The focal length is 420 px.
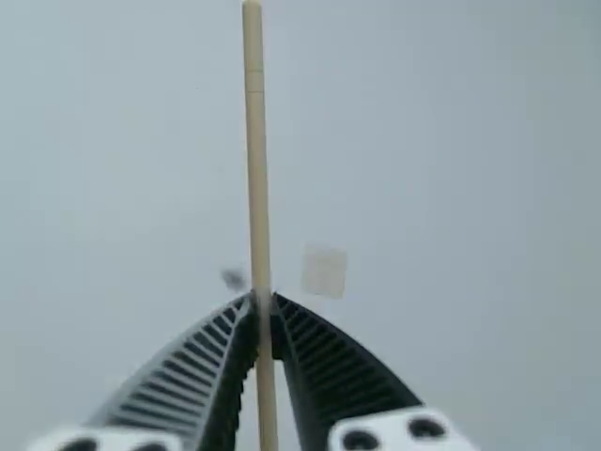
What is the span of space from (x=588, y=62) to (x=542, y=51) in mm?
78

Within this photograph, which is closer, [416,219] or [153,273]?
[153,273]

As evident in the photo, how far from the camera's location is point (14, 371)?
39.7 centimetres

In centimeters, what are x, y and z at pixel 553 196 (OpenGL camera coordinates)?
(34.5, 4.4, -57.6)

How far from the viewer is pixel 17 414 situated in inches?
15.58

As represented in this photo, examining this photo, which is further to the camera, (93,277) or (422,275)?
(422,275)

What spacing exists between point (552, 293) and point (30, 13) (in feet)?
2.274

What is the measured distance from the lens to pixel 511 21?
1.851 ft

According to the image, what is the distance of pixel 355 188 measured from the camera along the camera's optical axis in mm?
506

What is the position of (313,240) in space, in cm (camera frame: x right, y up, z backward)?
(1.7, -1.3, -48.9)

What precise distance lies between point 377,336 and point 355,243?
0.115m

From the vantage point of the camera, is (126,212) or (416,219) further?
(416,219)

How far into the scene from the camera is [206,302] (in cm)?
45.0

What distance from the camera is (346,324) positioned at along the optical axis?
49.9 cm

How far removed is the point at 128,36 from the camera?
443mm

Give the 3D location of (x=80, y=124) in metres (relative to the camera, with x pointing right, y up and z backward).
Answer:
(-0.216, 0.104, -0.422)

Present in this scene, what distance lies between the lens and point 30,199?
1.331 feet

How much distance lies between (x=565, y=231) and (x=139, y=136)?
0.554 m

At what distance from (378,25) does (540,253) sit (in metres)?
0.363

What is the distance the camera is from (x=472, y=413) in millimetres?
532

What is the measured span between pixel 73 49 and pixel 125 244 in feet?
0.664
